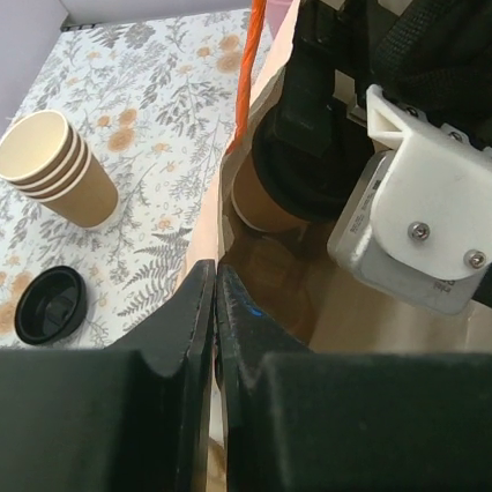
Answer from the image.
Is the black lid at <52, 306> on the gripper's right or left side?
Left

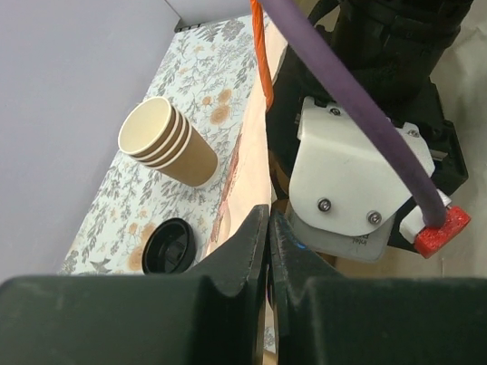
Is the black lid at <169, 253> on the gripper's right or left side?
Left

